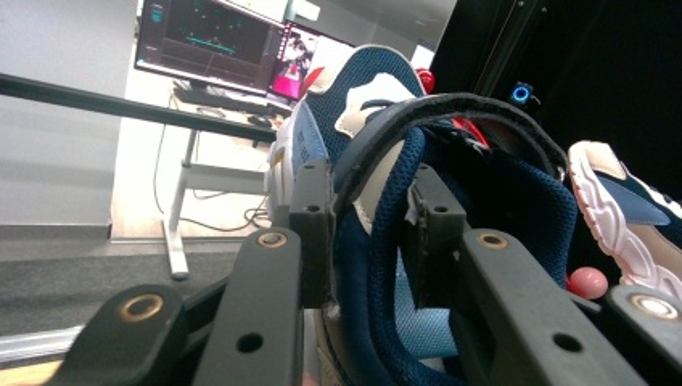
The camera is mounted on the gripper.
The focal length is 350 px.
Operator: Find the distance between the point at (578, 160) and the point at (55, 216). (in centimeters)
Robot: The Euclidean distance from the point at (578, 160) to the point at (55, 216) measures 178.0 cm.
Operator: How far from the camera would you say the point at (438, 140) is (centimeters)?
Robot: The estimated depth of the point at (438, 140) from the camera is 13.6 cm.
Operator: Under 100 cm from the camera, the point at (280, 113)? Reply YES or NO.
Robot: NO
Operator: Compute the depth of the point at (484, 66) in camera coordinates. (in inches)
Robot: The range from the camera to the point at (484, 66) is 56.7 in.
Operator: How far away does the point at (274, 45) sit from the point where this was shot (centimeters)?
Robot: Along the camera's viewing axis, the point at (274, 45) is 165.7 cm out.
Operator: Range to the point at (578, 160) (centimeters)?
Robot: Measured from the camera, the point at (578, 160) is 36.2 cm away.
